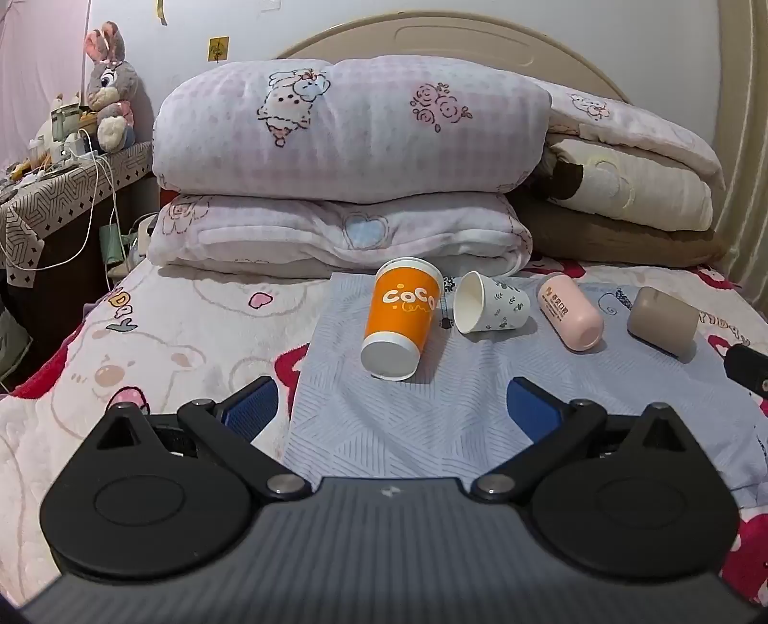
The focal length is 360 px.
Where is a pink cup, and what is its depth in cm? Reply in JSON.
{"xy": [571, 312], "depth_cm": 40.3}
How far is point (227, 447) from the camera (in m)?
0.073
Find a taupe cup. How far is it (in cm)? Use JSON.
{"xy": [663, 320], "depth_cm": 38.6}
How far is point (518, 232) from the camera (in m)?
0.540
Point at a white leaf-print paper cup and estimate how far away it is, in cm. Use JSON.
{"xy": [492, 304], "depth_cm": 40.2}
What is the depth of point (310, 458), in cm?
28.9
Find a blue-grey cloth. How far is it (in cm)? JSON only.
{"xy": [432, 413], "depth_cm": 33.7}
